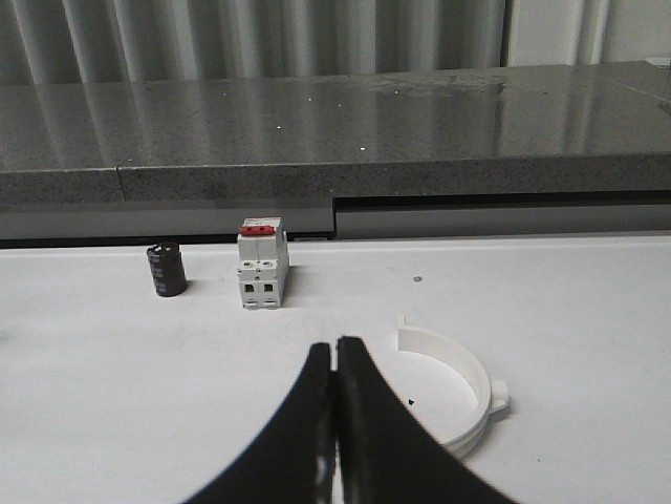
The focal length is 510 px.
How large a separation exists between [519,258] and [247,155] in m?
0.310

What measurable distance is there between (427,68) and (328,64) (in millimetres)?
204

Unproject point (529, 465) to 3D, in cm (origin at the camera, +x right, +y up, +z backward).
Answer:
(11.8, -13.4, -31.1)

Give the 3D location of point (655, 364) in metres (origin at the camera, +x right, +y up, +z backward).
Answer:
(0.238, -0.092, -0.384)

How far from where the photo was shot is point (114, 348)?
436mm

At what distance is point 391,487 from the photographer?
63 mm

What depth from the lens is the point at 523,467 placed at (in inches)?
12.18

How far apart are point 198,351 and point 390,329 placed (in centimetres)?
16.1

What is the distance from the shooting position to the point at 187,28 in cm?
104.3

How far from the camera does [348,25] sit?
104.5cm

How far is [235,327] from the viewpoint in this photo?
45.4 cm

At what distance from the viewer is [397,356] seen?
40.7 cm

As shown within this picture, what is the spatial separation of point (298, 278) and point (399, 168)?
0.508 ft

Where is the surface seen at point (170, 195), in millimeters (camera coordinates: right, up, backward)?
(-175, 47, -559)

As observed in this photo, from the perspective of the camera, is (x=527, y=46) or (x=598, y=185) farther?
(x=527, y=46)

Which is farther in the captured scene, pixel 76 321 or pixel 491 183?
pixel 491 183

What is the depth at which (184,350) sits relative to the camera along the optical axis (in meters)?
0.428

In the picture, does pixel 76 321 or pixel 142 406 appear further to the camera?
pixel 76 321

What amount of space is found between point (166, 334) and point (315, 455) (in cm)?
40.7

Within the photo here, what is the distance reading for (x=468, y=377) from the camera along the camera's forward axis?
1.230ft

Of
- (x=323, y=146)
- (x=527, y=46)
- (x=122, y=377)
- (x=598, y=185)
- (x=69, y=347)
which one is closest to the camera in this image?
(x=122, y=377)

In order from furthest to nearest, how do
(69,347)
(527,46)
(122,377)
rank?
(527,46) > (69,347) > (122,377)

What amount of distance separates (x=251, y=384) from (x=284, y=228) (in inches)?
9.75
